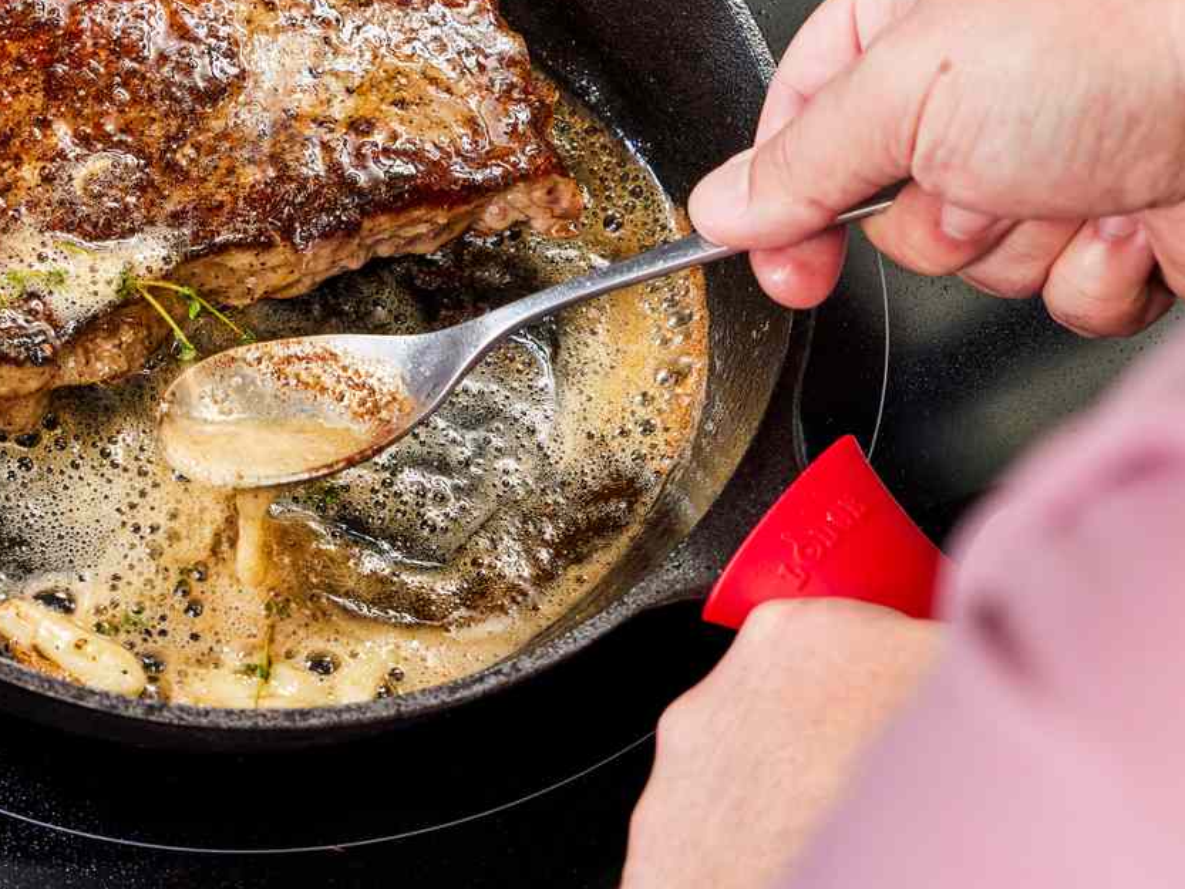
I'm curious how long the metal spoon is. Roughly is fine.
Answer: Around 18 centimeters, longest side.
Please tell me the depth of the red silicone handle cover as seen from the camera. Roughly is fine.
Answer: The depth is 56 centimeters.
